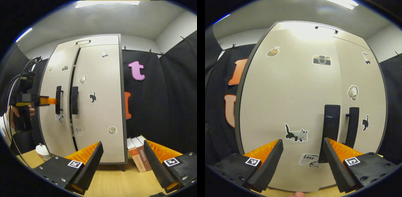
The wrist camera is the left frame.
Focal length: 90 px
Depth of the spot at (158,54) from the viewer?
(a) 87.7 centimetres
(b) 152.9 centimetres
a
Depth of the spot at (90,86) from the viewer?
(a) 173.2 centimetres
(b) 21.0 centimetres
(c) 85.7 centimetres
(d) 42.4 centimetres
d
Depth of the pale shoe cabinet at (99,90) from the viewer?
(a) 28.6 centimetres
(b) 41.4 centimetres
b
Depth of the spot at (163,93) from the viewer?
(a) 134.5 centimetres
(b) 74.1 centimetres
b
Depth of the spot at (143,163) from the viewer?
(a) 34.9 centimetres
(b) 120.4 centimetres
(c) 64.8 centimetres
a
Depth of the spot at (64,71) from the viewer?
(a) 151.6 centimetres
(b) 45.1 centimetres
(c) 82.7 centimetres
b
